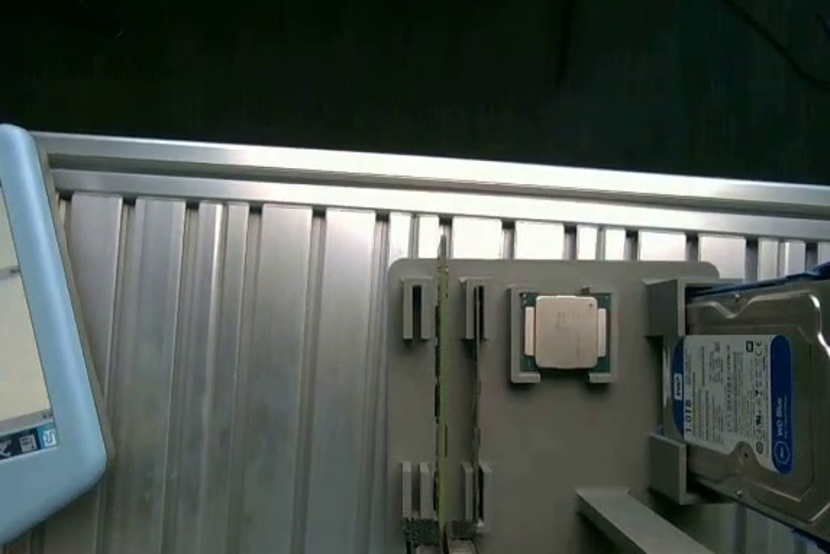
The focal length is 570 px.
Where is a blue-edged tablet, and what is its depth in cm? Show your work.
Location: (26, 405)
Endpoints: (28, 137), (28, 527)
Size in the image = 527 - 137 = 390 px
Real size ≈ 21.5 cm
Distance from the camera = focal length × real size / size in the image = 570 × 21.5 / 390 = 31.4 cm
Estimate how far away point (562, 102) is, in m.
1.24
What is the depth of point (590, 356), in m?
0.34
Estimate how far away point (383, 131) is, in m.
1.22
